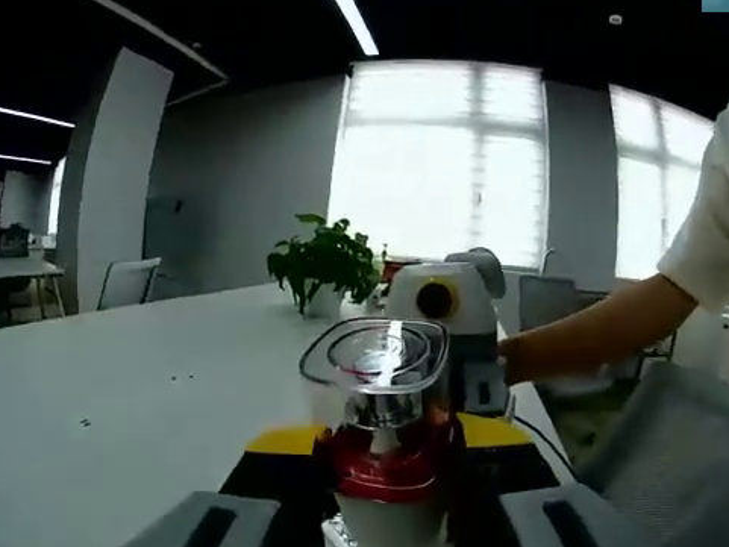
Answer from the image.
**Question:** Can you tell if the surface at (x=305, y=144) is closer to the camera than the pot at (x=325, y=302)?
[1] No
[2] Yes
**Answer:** [1]

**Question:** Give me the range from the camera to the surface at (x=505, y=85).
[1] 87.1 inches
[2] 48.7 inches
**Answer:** [1]

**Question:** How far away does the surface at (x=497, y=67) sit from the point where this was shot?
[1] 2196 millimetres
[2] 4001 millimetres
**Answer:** [1]

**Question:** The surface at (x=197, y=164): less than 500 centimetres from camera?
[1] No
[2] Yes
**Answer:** [2]

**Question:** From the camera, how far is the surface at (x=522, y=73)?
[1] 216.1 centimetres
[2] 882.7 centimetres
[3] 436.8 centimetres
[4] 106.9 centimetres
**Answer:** [1]

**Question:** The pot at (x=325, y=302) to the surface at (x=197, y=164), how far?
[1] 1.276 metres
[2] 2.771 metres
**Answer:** [2]

